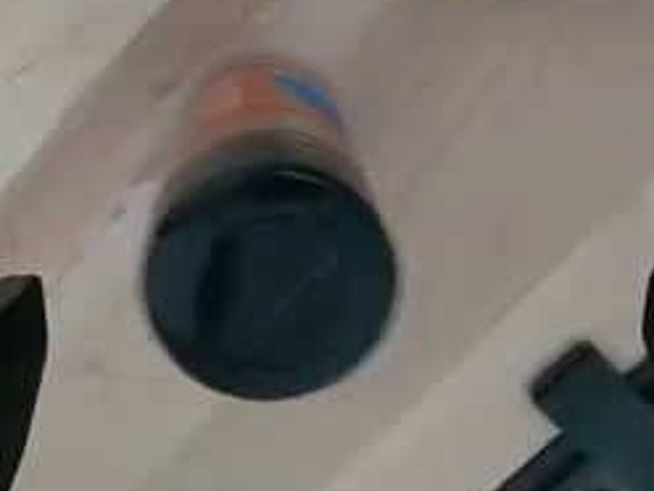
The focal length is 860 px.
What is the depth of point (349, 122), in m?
0.246
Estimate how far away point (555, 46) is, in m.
0.241
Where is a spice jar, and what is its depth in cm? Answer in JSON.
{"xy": [267, 228], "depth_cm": 14.1}
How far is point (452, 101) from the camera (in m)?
0.245
